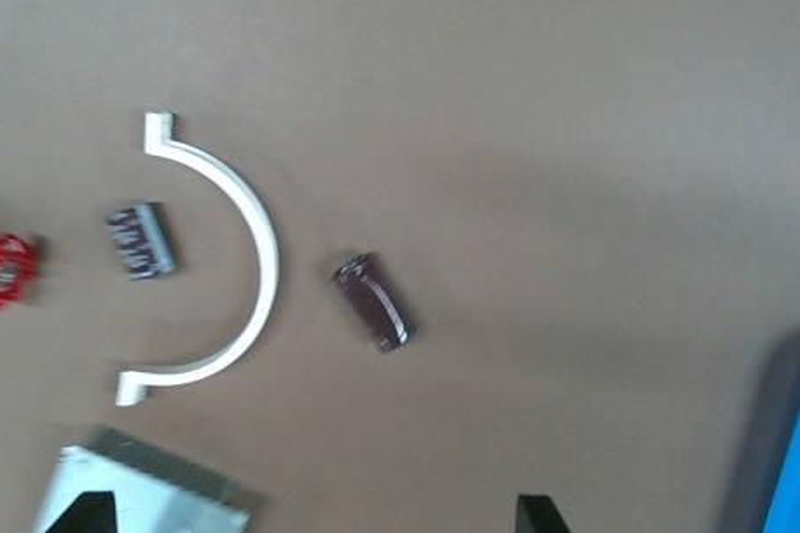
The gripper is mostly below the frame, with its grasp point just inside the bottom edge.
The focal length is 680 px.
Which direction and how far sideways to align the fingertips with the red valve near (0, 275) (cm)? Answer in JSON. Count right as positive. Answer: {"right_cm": -21.7}
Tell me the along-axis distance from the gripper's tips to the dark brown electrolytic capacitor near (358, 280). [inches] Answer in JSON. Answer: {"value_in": 11.3}
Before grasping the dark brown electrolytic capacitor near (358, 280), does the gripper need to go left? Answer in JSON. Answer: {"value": false}
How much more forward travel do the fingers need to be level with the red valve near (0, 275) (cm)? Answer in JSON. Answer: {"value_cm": 26.7}
